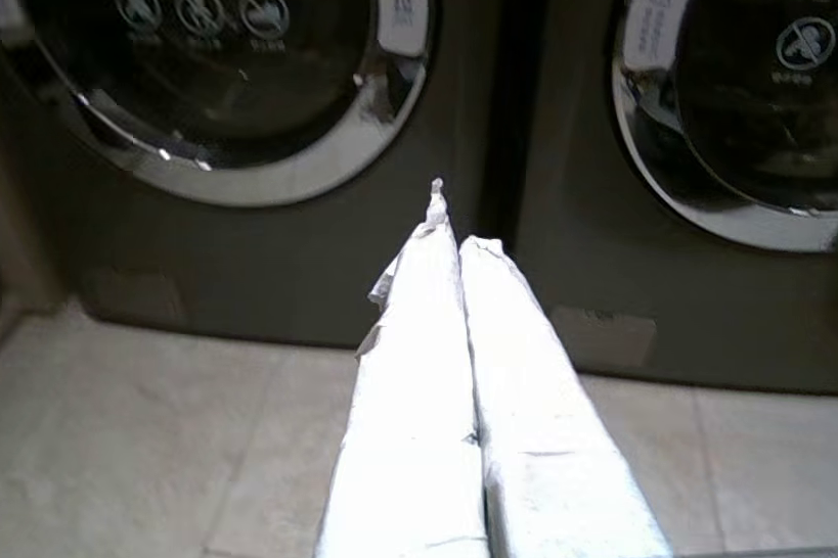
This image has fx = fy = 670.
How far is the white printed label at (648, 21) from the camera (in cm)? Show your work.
Actual size ≈ 5.8 cm
Opposite edges: (626, 16), (679, 29)
Size in pixels = √((679 − 626)² + (29 − 16)²) = 55 px
Depth = focal length × actual size / size in pixels = 670 × 5.8 / 55 = 70.7 cm
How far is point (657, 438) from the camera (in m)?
0.996
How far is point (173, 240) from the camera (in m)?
1.006
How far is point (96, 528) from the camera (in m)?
0.899
